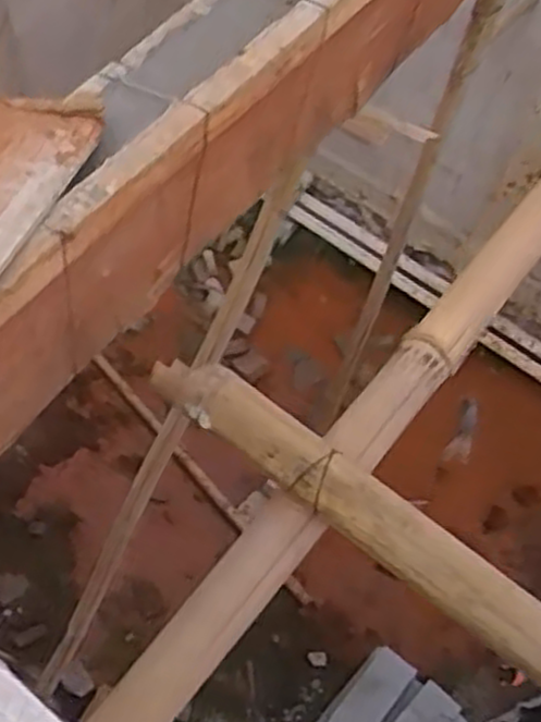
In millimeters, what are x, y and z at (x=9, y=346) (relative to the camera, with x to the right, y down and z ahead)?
(-344, -19, 1099)

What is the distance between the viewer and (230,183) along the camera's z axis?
125.1 cm

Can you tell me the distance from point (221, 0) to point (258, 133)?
242mm

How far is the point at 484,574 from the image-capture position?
944mm

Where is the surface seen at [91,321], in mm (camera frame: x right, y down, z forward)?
(-272, -60, 1282)

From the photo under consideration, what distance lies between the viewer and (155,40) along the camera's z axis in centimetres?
126.0

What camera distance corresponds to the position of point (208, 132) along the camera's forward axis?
114.2cm

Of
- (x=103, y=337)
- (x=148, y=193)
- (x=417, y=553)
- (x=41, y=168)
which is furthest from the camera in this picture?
(x=103, y=337)

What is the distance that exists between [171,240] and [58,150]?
25.5 cm

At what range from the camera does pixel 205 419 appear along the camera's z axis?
1.003 m

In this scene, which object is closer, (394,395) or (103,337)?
(394,395)

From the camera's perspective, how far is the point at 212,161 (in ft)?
3.962

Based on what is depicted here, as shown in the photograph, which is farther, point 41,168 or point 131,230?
point 131,230

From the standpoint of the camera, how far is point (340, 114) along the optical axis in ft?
4.992

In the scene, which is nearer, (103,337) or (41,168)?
(41,168)

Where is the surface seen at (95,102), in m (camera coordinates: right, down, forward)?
(-0.227, -0.334, 1.099)

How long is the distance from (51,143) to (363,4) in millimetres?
546

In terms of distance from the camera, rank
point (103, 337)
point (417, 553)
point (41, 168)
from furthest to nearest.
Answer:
1. point (103, 337)
2. point (41, 168)
3. point (417, 553)

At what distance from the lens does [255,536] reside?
1002 millimetres

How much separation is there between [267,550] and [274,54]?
26.34 inches

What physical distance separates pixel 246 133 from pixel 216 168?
0.067m

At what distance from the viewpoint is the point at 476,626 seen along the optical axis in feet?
3.061

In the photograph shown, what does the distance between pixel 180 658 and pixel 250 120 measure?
2.420 feet
